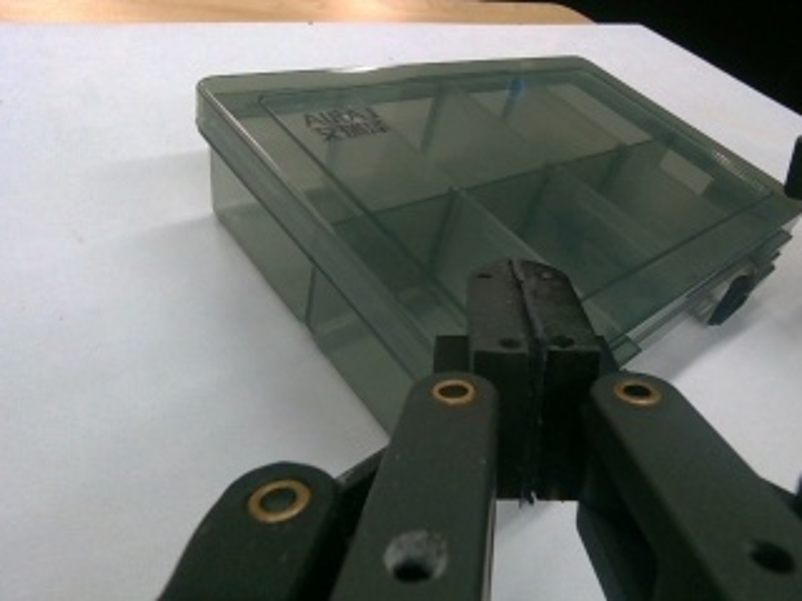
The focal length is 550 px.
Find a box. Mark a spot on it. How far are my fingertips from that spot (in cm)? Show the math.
Where the fingertips would meet: pixel (504, 310), depth: about 11.2 cm
Box: pixel (409, 171), depth: about 16.4 cm
Forward = object depth - fingertip depth = 16.4 - 11.2 = 5.2 cm
Right of the fingertips: about -2.4 cm
Down from the fingertips: about -4.1 cm
Total distance = sqrt(forward^2 + right^2 + down^2) = sqrt(5.2^2 + (-2.4)^2 + (-4.1)^2) = 7.0 cm
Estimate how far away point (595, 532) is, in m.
0.076
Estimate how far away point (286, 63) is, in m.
0.284
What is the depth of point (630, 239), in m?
0.179
